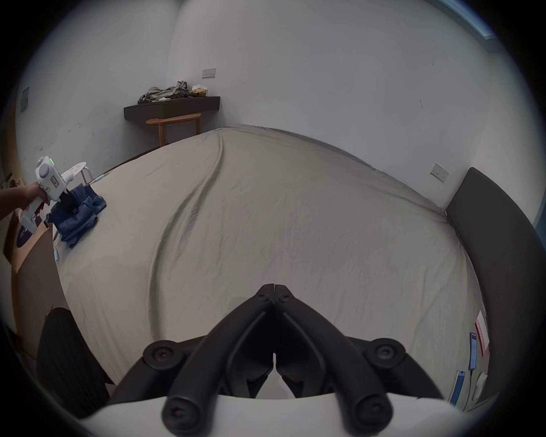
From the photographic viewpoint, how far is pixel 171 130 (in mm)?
1597

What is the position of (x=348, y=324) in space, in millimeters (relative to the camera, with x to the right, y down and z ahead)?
(145, 201, 245)

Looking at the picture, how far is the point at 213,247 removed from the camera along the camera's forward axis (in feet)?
1.078

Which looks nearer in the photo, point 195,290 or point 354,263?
point 195,290

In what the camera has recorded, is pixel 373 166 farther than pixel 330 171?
Yes

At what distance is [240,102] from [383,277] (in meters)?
1.568

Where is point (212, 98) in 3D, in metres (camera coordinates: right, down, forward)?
(-0.545, -1.098, 1.145)

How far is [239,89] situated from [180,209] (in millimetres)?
1331

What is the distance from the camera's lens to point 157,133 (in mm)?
1571

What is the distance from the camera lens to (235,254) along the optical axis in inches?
12.88

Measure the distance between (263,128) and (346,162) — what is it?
73.3 cm

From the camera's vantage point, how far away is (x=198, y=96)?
1.055 m

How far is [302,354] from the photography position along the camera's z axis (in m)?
0.059

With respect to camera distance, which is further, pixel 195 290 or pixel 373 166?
pixel 373 166

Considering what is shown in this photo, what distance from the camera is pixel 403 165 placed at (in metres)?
0.935

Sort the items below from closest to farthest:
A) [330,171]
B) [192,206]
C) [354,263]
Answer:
[354,263] → [192,206] → [330,171]

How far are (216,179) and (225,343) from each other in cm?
53.4

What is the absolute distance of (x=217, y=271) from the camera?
0.948ft

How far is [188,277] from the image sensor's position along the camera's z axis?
0.267m

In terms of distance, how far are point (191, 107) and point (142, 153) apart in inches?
44.21

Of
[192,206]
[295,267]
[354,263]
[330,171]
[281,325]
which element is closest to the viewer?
[281,325]

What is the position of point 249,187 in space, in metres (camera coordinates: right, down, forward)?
(-0.075, -0.101, 0.517)

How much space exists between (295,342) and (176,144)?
40.23 inches
